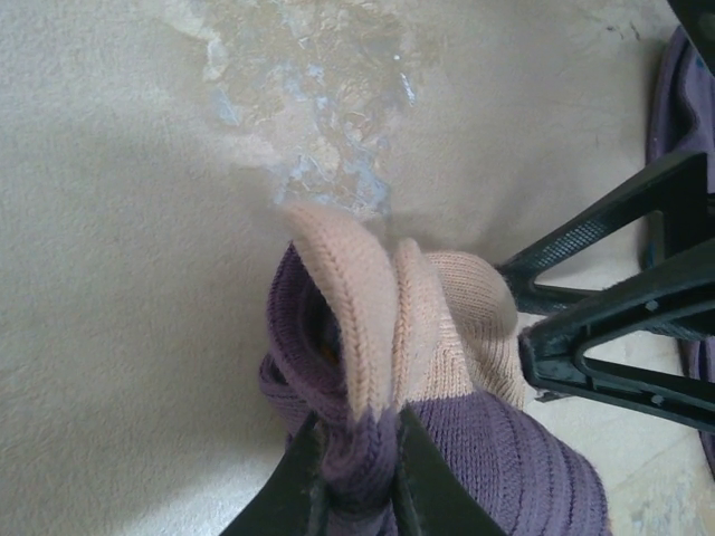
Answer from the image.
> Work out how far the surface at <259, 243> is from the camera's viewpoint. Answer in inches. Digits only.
5.0
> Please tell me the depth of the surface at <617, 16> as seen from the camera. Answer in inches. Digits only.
9.5
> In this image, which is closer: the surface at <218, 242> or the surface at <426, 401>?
surface at <426, 401>
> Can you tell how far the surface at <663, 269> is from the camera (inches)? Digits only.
3.9
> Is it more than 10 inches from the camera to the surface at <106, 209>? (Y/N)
N
